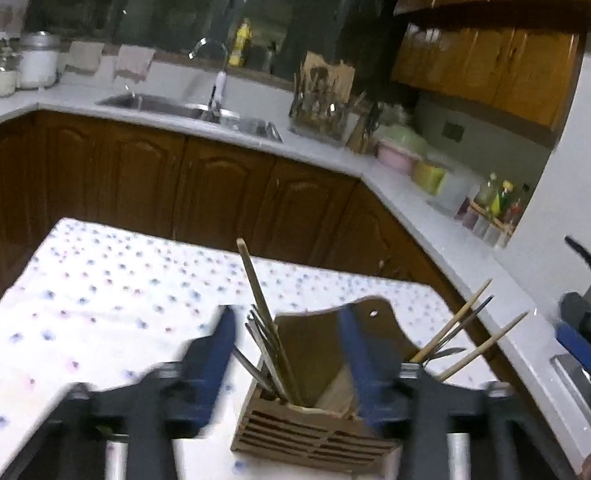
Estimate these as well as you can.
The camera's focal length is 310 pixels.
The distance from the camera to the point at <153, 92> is 1.409 meters.
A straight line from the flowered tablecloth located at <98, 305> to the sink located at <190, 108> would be 1.298 meters long.
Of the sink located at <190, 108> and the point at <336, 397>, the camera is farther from the sink located at <190, 108>.
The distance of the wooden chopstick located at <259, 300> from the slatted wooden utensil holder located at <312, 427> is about 0.117 meters.
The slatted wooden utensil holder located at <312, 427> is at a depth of 0.213 meters.
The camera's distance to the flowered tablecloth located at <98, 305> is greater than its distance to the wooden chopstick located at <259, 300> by 0.144 meters.
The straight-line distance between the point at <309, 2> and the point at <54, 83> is 1.511 meters.
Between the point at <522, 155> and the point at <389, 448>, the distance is 1.309 meters.
